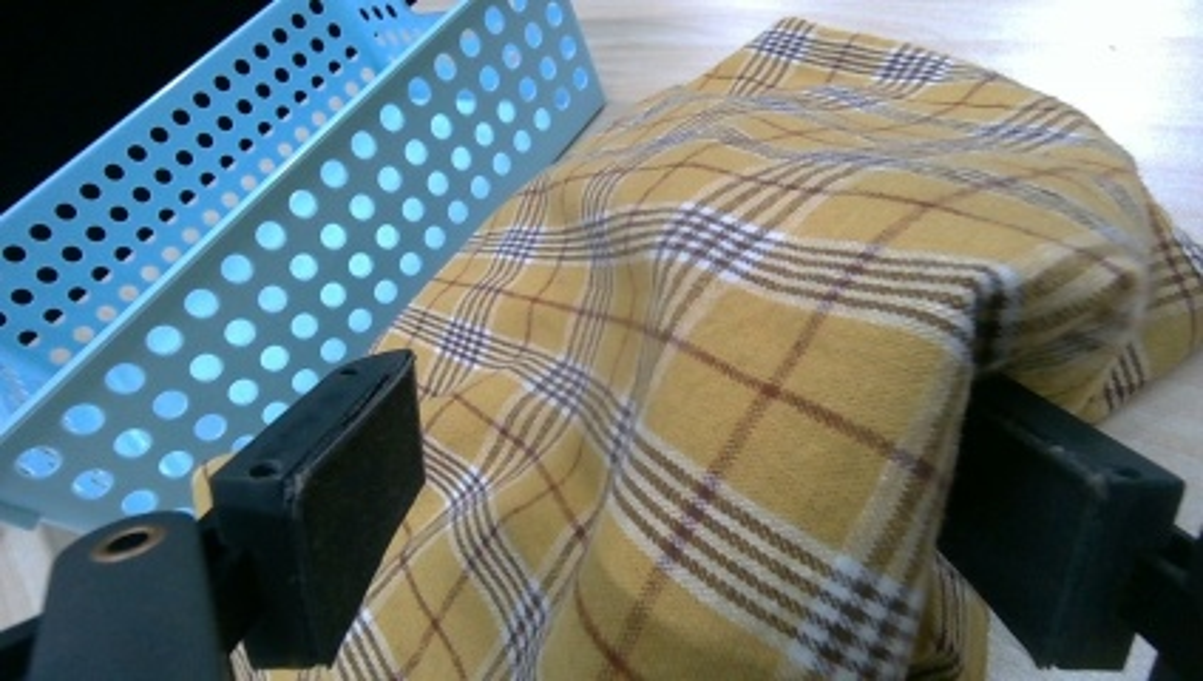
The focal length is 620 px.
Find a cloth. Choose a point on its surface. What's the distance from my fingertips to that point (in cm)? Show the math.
Where the fingertips would meet: at (649, 376), depth ≈ 11.2 cm
Cloth: at (793, 285), depth ≈ 7.1 cm
Ahead = object depth − fingertip depth = 7.1 − 11.2 = -4.1 cm
Right of the fingertips ≈ 1.3 cm
Down from the fingertips ≈ -1.3 cm
Straight-line distance = √(ahead² + right² + down²) = √((-4.1)² + 1.3² + (-1.3)²) = 4.5 cm
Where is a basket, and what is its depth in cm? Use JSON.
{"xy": [285, 214], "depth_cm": 20.3}
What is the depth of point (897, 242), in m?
0.067
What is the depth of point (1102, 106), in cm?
19.4
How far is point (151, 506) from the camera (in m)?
0.200
